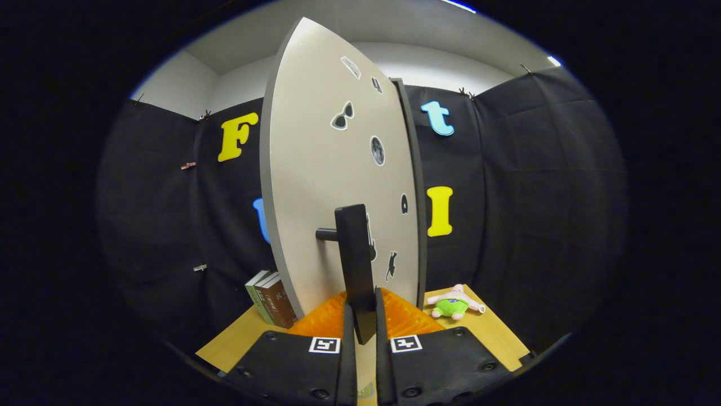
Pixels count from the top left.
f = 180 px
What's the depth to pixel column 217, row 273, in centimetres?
84.6 centimetres.

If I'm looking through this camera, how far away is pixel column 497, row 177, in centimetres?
94.0 centimetres.

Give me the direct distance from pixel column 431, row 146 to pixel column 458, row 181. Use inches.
11.8 inches.

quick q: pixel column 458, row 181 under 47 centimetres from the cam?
No.

